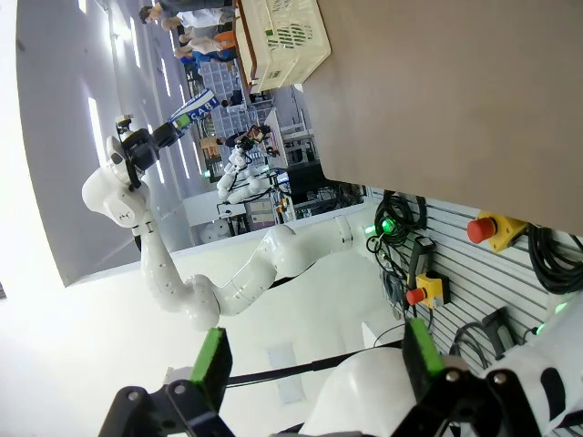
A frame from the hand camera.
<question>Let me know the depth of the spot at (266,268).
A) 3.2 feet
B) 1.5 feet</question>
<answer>A</answer>
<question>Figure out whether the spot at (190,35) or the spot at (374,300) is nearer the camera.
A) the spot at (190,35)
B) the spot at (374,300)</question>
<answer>B</answer>
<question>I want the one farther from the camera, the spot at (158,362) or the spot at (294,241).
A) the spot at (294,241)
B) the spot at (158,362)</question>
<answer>B</answer>
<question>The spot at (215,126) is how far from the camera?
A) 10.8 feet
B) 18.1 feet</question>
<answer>B</answer>
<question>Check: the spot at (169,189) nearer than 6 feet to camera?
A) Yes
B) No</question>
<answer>B</answer>
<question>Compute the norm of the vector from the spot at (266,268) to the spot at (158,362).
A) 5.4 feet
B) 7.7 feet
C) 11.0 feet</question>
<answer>A</answer>
